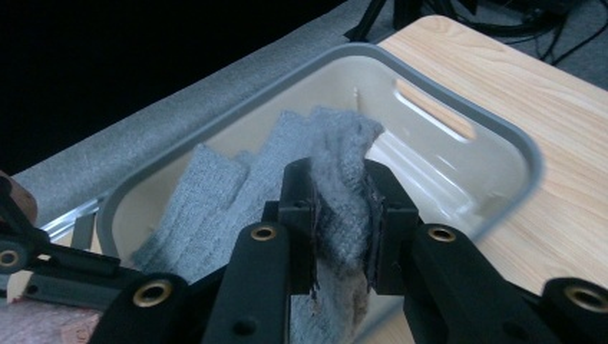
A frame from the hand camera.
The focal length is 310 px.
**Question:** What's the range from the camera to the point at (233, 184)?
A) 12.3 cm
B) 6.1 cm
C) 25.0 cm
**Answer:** A)

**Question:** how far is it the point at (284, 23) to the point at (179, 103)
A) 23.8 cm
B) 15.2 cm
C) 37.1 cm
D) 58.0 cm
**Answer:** D)

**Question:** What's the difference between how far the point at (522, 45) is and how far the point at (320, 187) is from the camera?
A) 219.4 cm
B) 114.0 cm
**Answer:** B)

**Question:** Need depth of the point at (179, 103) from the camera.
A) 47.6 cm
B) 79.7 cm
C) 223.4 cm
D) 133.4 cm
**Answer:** D)

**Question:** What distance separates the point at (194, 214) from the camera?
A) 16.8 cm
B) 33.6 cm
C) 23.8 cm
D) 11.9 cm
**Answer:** D)

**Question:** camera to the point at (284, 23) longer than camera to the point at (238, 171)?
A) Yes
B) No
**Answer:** A)

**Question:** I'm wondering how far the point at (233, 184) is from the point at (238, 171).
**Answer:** 0.6 cm

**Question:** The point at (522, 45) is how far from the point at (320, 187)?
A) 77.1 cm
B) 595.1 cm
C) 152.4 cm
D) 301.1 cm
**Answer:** C)

